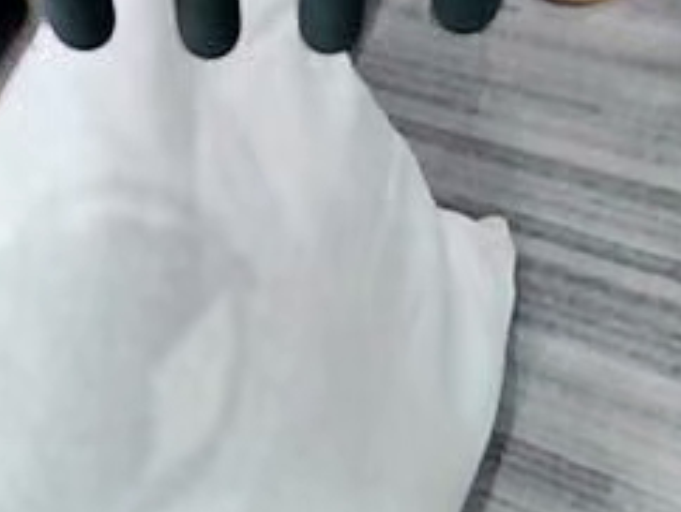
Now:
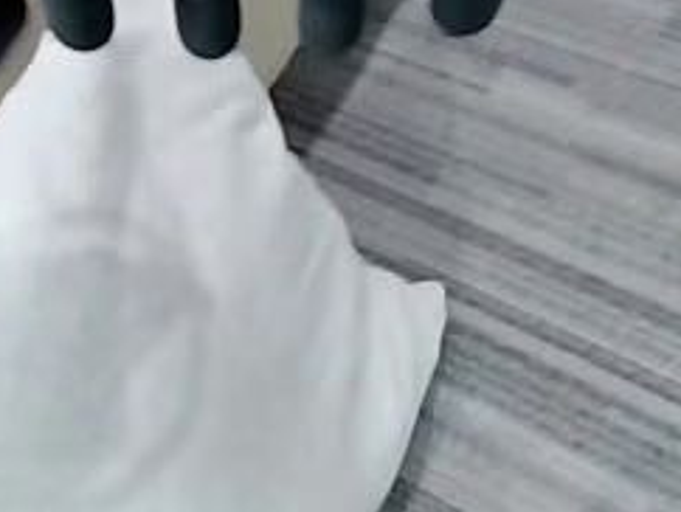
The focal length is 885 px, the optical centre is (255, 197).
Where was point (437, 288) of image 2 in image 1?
[500, 224]
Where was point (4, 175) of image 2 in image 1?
[53, 119]
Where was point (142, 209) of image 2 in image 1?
[212, 144]
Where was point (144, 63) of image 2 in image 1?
out of view
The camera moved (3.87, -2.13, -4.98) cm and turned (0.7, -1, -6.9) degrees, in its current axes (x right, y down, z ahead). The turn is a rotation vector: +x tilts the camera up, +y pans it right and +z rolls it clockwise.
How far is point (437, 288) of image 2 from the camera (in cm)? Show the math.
Same point in image 1: (500, 224)
Lens distortion: small
Corrected for the turn = (500, 224) rotated by (-0.7, 1, 6.9) degrees = (511, 265)
Parallax in x = 511 − 437 = 74 px
Pixels from centre = 511 − 255 = 256 px
Depth = (focal length × move right − pixels from centre × move ahead) ÷ parallax = (885 × 3.87 − 256 × (-4.98)) ÷ 74 = (3424.95 − (-1274.88)) ÷ 74 = 4699.83 ÷ 74 = 63.5 cm
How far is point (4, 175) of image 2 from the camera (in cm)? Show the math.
Same point in image 1: (53, 119)
Lens distortion: small
Corrected for the turn = (53, 119) rotated by (-0.7, 1, 6.9) degrees = (79, 107)
Parallax in x = 79 − 4 = 75 px
Pixels from centre = 79 − 255 = -176 px
Depth = (focal length × move right − pixels from centre × move ahead) ÷ parallax = (885 × 3.87 − (-176) × (-4.98)) ÷ 75 = (3424.95 − 876.48) ÷ 75 = 2548.47 ÷ 75 = 34.0 cm
